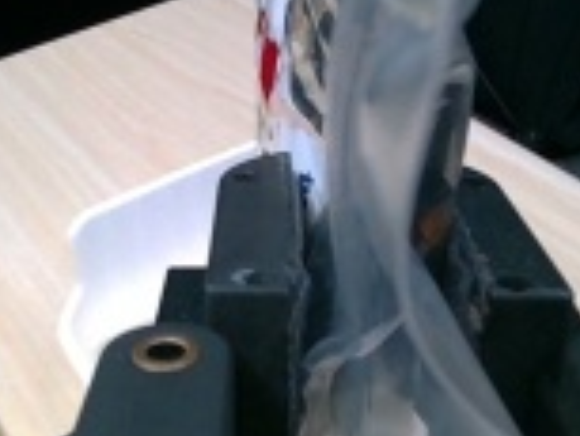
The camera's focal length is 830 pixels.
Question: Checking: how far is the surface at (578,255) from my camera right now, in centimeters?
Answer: 46.2 cm.

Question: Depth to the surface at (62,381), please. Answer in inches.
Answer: 15.6 in.

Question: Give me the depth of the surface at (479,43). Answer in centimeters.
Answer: 152.6 cm.

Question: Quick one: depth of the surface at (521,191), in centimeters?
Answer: 50.4 cm.

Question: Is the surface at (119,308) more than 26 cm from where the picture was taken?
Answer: Yep.

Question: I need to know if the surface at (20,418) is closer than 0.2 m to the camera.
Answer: Nope.

